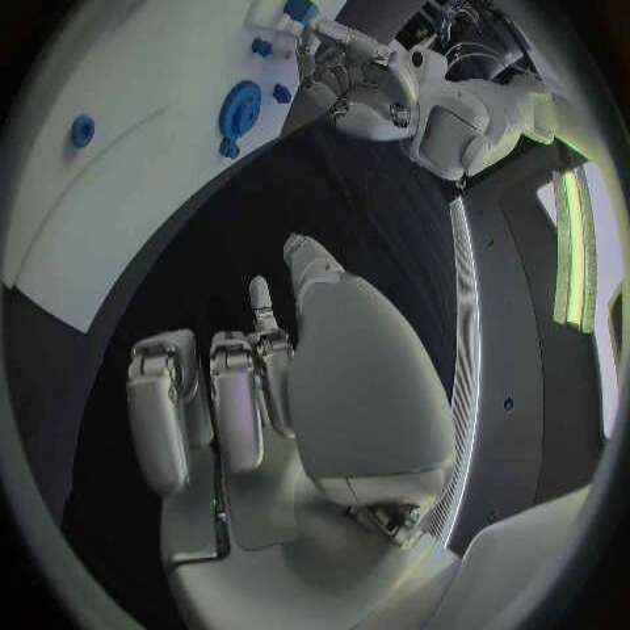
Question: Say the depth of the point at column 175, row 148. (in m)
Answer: I'd say 0.105 m.

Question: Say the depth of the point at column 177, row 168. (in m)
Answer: I'd say 0.125 m.

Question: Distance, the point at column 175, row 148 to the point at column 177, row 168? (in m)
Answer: Roughly 0.022 m in a straight line.

